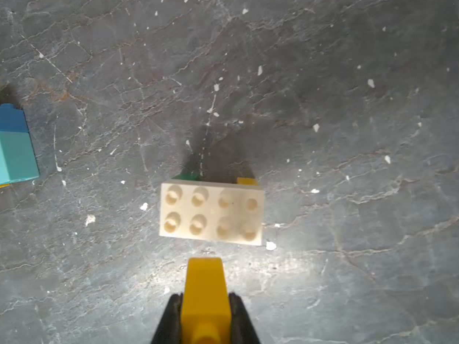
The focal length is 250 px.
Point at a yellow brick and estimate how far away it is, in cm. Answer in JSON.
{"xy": [206, 316], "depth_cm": 7.7}
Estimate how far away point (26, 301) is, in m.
0.234
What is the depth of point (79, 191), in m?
0.222
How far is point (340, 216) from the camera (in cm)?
20.2
